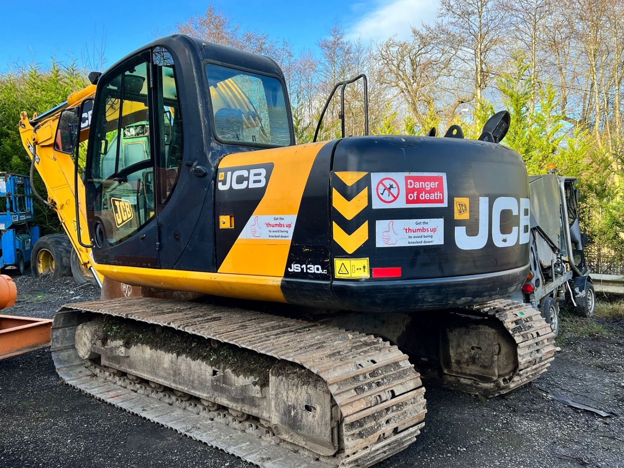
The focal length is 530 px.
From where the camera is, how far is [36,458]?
10.8 ft

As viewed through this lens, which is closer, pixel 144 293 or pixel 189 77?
pixel 189 77

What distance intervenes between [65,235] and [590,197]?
34.2 ft

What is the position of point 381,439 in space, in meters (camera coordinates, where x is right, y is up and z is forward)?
(0.36, -1.08, 2.83)

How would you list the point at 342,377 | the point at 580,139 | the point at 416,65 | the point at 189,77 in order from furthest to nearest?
the point at 416,65
the point at 580,139
the point at 189,77
the point at 342,377

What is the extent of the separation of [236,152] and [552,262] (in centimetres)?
518

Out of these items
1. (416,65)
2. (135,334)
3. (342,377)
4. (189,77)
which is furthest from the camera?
(416,65)

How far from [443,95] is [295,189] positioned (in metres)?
18.9

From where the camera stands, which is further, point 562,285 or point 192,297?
point 562,285

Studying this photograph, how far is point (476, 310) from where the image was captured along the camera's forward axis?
4.01m

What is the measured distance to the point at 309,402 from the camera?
3.00m

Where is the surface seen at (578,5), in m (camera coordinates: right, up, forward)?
(10.04, 8.62, 20.35)

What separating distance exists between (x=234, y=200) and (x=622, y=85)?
2187 cm

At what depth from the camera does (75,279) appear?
32.3 feet

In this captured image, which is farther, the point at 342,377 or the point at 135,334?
the point at 135,334

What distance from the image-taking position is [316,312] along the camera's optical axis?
12.3 feet

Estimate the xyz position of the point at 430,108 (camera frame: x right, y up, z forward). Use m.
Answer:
(2.84, 3.01, 12.86)

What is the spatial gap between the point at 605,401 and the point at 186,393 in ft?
10.8

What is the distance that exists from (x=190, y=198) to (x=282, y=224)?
82 cm

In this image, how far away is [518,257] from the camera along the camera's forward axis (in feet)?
11.0

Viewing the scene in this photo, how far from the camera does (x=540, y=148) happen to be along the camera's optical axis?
1108 cm

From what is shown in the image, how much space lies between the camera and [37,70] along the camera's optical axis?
14773 mm

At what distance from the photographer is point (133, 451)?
3375 millimetres
